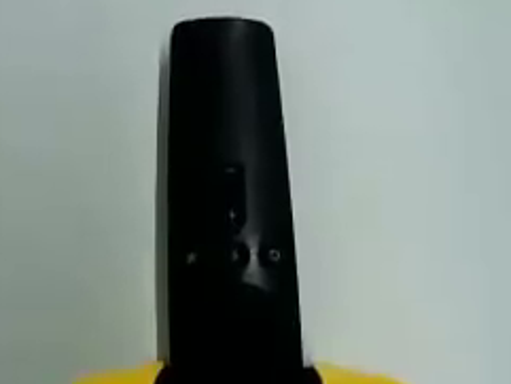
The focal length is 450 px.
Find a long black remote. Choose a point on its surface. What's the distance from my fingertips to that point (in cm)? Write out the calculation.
Where the fingertips would meet: pixel (275, 347), depth ~ 12.8 cm
Long black remote: pixel (234, 329), depth ~ 11.4 cm
Forward = object depth - fingertip depth = 11.4 - 12.8 = -1.4 cm
Right of the fingertips ~ -1.2 cm
Down from the fingertips ~ -1.1 cm
Total distance = sqrt(forward**2 + right**2 + down**2) = sqrt((-1.4)**2 + (-1.2)**2 + (-1.1)**2) = 2.1 cm
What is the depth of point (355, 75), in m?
0.157
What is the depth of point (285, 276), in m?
0.122
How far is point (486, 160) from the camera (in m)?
0.145
